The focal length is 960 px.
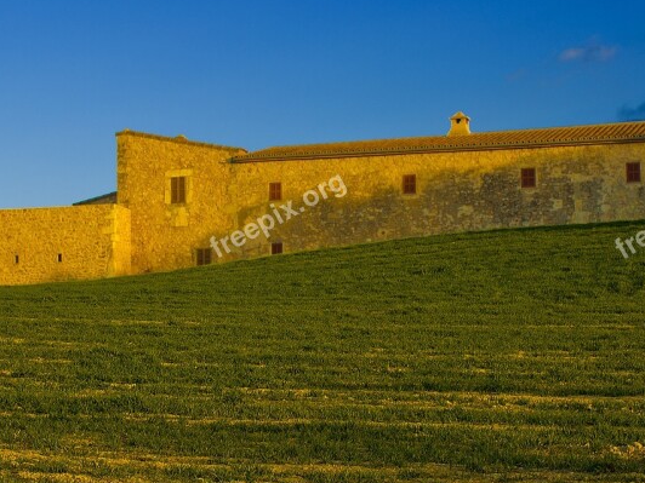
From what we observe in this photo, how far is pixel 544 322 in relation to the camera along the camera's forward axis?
20444 millimetres

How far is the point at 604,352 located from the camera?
1655 cm

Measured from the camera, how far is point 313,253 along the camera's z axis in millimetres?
36185

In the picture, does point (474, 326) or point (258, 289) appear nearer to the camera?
point (474, 326)

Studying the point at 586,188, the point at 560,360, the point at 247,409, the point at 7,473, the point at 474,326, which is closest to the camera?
the point at 7,473

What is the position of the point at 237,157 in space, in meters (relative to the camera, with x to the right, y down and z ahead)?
(-3.98, -3.89, 44.78)

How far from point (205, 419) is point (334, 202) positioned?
32.0 m

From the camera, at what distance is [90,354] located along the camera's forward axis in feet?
54.8

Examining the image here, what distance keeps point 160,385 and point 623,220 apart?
2748cm

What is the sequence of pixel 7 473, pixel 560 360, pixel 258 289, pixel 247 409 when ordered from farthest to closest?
pixel 258 289, pixel 560 360, pixel 247 409, pixel 7 473

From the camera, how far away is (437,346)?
17.4 m

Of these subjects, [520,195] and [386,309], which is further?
[520,195]

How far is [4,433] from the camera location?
34.5 feet

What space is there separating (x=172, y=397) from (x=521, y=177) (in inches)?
1216

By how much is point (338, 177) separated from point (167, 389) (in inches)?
1198

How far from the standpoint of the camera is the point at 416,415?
1174cm

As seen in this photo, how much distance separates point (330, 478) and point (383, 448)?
4.59 ft

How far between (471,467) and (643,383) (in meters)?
5.50

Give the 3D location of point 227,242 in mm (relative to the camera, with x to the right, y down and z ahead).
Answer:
(-4366, 57, 44023)

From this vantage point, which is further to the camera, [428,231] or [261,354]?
[428,231]

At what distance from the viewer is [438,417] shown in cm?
1169

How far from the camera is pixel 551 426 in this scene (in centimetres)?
1110

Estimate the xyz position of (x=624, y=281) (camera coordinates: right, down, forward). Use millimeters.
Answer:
(7960, 1055, 25455)
